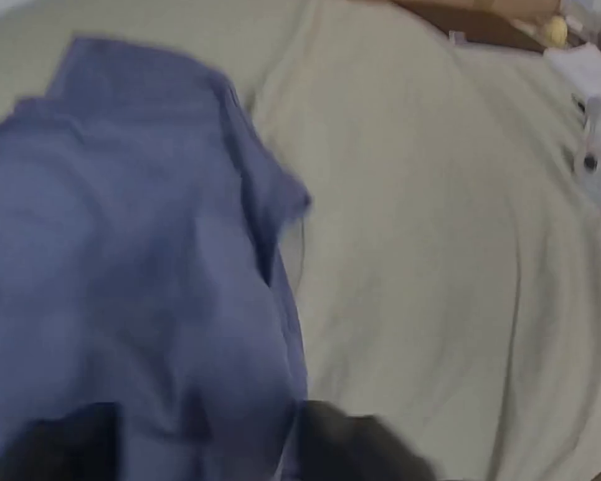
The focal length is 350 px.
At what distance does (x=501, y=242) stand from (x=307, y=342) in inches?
5.83

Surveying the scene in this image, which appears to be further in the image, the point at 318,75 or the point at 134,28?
the point at 134,28

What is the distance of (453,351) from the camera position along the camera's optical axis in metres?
0.18

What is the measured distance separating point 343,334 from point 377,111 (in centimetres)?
19.2

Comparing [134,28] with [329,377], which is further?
[134,28]

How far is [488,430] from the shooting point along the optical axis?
0.502 ft

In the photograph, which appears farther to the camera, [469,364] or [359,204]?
[359,204]

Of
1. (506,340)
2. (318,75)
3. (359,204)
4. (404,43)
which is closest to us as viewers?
(506,340)

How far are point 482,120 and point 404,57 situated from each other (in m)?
0.12

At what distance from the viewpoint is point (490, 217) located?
230 mm

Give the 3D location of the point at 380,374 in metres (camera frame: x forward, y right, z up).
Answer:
(0.166, 0.042, -0.064)

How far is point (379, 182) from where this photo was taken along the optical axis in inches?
9.35

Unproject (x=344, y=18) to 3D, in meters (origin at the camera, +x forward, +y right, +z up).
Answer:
(0.415, 0.074, 0.288)

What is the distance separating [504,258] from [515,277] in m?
0.01

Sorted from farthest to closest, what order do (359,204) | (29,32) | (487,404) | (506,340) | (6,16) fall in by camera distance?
(6,16), (29,32), (359,204), (506,340), (487,404)

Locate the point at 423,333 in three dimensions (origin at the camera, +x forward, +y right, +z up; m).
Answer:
(0.180, 0.067, -0.047)

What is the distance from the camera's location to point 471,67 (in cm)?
36.3

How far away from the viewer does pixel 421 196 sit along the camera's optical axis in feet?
0.77

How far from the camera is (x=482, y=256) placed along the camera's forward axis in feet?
0.69

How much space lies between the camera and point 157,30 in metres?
0.38

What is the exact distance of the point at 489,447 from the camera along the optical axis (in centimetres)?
14.8

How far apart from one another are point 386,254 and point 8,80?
494mm

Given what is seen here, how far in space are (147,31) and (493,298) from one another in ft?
1.54
